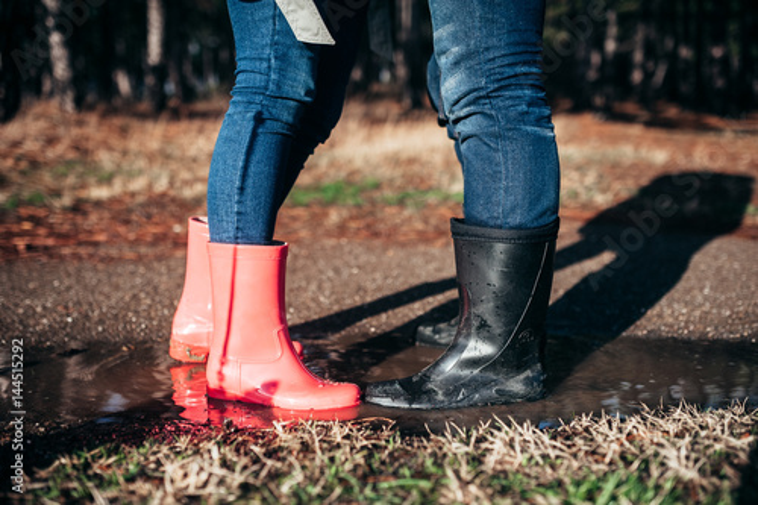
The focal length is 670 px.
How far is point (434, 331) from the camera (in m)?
2.188
